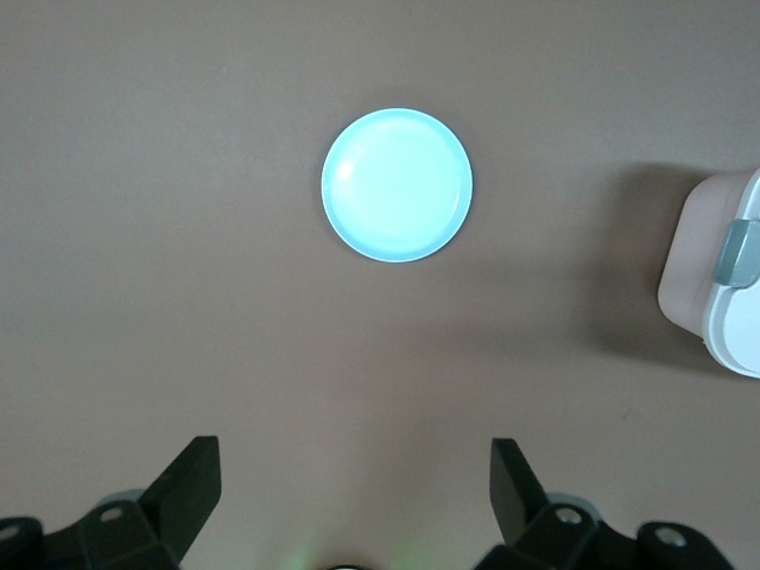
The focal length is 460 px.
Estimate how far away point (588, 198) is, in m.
0.587
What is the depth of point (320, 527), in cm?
67.6
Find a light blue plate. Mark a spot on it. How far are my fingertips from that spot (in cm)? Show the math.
Where the fingertips would meet: pixel (354, 464), depth ≈ 16.4 cm
Light blue plate: pixel (397, 175), depth ≈ 57.7 cm
Forward = object depth - fingertip depth = 57.7 - 16.4 = 41.3 cm
Right of the fingertips ≈ 2.7 cm
Down from the fingertips ≈ -20.6 cm
Total distance = √(forward² + right² + down²) = √(41.3² + 2.7² + (-20.6)²) = 46.2 cm
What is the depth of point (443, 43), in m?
0.554
